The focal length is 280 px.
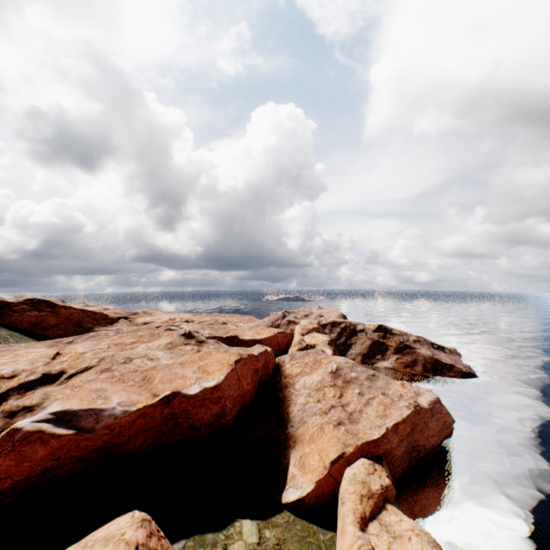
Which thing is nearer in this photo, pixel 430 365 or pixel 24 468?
pixel 24 468

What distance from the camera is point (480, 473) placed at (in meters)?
30.8

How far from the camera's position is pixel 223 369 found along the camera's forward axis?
32.0 m

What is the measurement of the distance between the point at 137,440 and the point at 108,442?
330 cm

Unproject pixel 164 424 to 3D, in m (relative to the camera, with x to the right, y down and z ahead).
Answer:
(-10.84, 14.71, 26.98)

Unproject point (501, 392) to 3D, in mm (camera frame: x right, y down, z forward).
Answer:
(43025, 22288, 52250)

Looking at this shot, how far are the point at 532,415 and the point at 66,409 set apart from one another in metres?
62.4

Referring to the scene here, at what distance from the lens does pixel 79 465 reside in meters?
22.4

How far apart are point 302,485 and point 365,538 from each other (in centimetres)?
751

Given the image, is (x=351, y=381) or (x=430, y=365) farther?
(x=430, y=365)

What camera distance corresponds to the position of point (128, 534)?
16.6 metres

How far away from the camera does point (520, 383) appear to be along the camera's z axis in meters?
56.4

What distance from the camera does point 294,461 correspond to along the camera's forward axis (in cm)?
2800

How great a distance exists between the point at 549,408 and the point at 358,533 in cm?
4835

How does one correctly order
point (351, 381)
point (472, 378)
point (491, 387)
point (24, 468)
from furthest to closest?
point (472, 378) > point (491, 387) > point (351, 381) > point (24, 468)

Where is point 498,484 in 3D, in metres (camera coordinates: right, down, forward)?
(23.76, 22.29, 29.30)

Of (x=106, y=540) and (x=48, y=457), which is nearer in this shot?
(x=106, y=540)

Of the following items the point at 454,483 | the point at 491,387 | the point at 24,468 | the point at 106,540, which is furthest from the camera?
the point at 491,387

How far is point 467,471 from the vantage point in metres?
31.2

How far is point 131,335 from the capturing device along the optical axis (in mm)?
51500

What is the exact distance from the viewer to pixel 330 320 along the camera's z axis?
3046 inches

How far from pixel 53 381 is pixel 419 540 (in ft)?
118

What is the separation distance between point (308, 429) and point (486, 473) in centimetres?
2069
